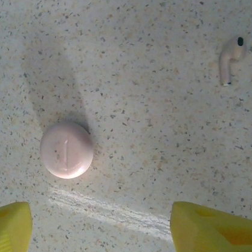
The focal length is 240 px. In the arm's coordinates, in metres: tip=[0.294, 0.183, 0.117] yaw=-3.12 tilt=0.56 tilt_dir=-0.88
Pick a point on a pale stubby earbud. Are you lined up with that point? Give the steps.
Pale stubby earbud: pixel (230, 57)
Going straight down, the gripper lands at: (146, 164)
Error right in the image: about 0.059 m
Error up in the image: about 0.079 m
Image right, in the arm's axes = (cos(yaw), sin(yaw)) = (cos(-3.12), sin(-3.12)) = (-1.000, -0.022)
Image up, in the arm's axes = (-sin(yaw), cos(yaw)) = (0.022, -1.000)
Move = error right * image right + error up * image up = 0.059 * (-1.000, -0.022) + 0.079 * (0.022, -1.000) = (-0.057, -0.080) m
Target = tip + move = (0.294, 0.183) + (-0.057, -0.080) = (0.237, 0.103) m
Length of the move = sqrt((-0.057)^2 + (-0.080)^2) = 0.098 m
Lined up (within 0.02 m)? 0.098 >= 0.02, so no
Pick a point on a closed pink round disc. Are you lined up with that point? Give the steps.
Closed pink round disc: pixel (66, 150)
Going straight down, the gripper lands at: (146, 164)
Error right in the image: about -0.062 m
Error up in the image: about 0.011 m
Image right, in the arm's axes = (cos(yaw), sin(yaw)) = (cos(-3.12), sin(-3.12)) = (-1.000, -0.022)
Image up, in the arm's axes = (-sin(yaw), cos(yaw)) = (0.022, -1.000)
Move = error right * image right + error up * image up = -0.062 * (-1.000, -0.022) + 0.011 * (0.022, -1.000) = (0.062, -0.010) m
Target = tip + move = (0.294, 0.183) + (0.062, -0.010) = (0.356, 0.173) m
Length of the move = sqrt(0.062^2 + (-0.010)^2) = 0.063 m
Lined up (within 0.02 m)? 0.063 >= 0.02, so no
